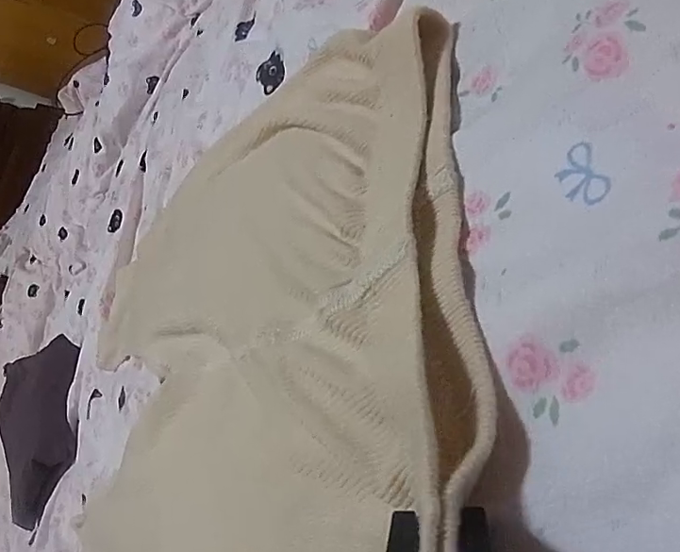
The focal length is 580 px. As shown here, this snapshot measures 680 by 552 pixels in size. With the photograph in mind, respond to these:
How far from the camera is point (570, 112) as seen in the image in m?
0.134

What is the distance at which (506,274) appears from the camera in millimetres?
135

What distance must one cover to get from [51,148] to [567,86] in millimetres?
1763

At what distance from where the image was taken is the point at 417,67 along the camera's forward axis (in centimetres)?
18.5

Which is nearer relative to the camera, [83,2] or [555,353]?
[555,353]

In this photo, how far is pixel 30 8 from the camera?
1504 mm

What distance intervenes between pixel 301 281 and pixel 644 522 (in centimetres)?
13.6

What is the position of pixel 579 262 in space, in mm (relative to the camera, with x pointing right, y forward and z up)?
(51, 117, 4)

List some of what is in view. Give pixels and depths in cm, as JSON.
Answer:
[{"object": "ribbed hem", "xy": [465, 421], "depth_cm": 12.6}]

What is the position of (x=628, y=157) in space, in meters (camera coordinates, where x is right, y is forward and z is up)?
(0.062, 0.114, 0.028)

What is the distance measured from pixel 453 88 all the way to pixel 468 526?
136mm

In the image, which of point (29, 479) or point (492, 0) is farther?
point (29, 479)

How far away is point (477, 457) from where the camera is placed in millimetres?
118

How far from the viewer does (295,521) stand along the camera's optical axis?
0.546ft

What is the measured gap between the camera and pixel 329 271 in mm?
184

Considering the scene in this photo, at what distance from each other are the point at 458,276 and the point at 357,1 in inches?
7.30

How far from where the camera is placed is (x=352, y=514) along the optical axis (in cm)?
14.8

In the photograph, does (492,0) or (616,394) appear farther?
(492,0)
